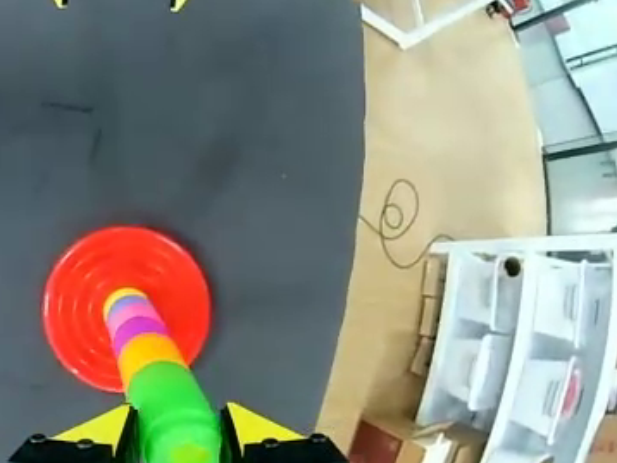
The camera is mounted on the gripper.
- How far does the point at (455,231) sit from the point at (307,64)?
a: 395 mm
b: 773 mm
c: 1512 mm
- c: 1512 mm
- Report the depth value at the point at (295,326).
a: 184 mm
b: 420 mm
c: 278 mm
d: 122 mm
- b: 420 mm
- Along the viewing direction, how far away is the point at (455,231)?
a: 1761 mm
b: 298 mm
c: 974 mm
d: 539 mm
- a: 1761 mm
